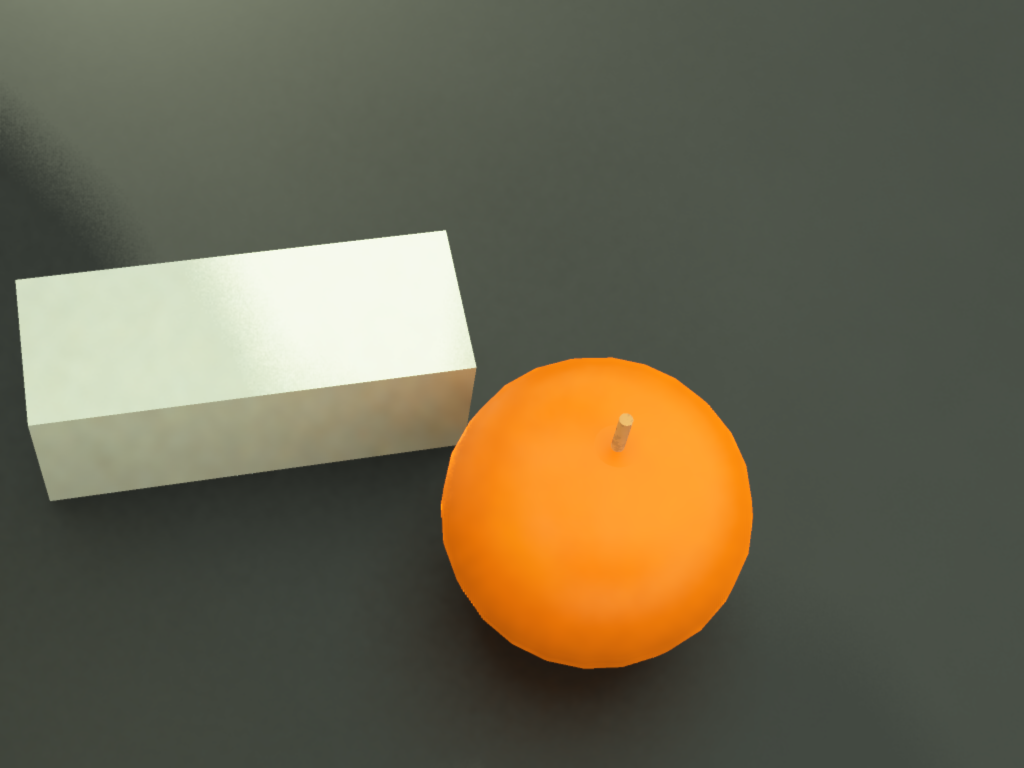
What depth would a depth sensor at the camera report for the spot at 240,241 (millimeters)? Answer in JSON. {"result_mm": 401}
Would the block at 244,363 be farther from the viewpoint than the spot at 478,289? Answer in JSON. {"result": false}
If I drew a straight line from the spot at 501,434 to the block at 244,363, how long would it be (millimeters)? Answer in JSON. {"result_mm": 56}
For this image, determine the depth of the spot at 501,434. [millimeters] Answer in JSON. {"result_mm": 329}
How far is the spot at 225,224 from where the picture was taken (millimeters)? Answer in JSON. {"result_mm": 403}
